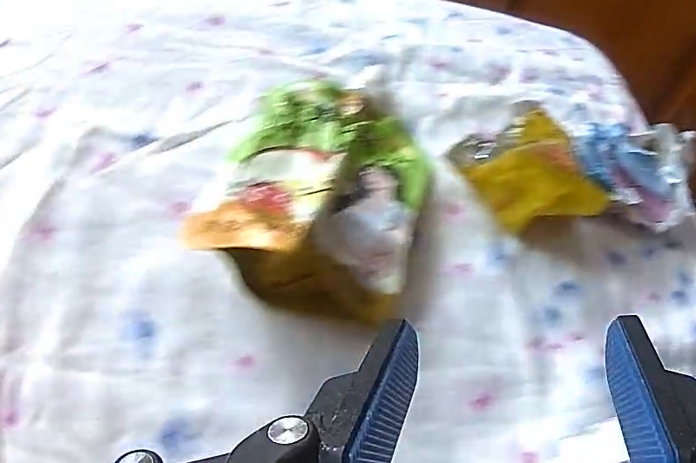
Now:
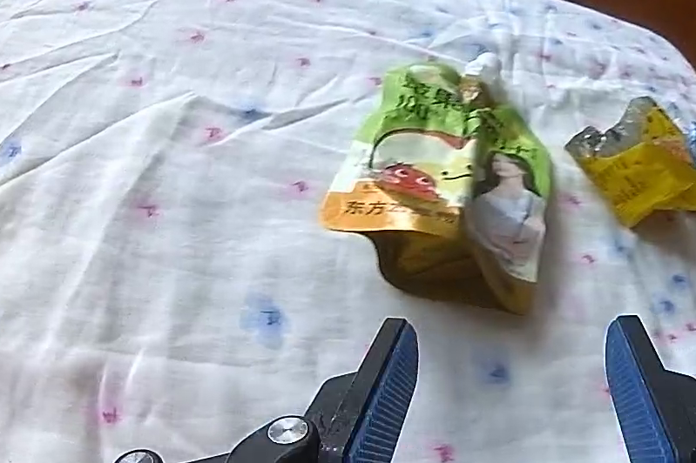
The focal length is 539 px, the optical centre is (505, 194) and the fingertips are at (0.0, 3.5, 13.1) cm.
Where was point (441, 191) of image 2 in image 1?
[296, 206]
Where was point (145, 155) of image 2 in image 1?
[45, 182]
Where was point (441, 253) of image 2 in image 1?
[295, 268]
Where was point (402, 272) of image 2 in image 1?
[263, 287]
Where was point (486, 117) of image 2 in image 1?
[363, 131]
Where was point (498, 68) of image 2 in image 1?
[386, 80]
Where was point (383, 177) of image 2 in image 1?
[245, 195]
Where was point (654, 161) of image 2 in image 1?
[529, 166]
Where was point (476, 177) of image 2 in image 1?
[339, 190]
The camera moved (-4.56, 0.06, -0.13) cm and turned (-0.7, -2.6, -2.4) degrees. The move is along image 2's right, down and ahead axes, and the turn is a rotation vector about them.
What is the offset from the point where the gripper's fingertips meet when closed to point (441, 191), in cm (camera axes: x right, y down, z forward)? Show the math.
Match in image 1: (296, 206)
Lens distortion: too large to triangulate
Depth by eye ~ 19.4 cm
Right of the camera = (x - centre x) * depth / focal length = (441 - 505) * 19.4 / 539 = -2.3 cm
Down from the camera = (y - centre y) * depth / focal length = (191 - 194) * 19.4 / 539 = -0.1 cm
From the fingertips = (right, down, depth) - fingertips = (-2.3, -0.1, 19.4) - (0.0, 3.5, 13.1) = (-2.3, -3.6, 6.3) cm
Between the fingers? no
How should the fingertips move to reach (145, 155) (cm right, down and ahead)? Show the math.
Match in image 1: (45, 182)
Lens distortion: too large to triangulate
Depth by eye ~ 17.9 cm
Right of the camera ~ -14.3 cm
Down from the camera ~ -1.5 cm
From the fingertips = (right, down, depth) - fingertips = (-14.3, -1.5, 17.9) - (0.0, 3.5, 13.1) = (-14.3, -5.0, 4.8) cm
Between the fingers? no
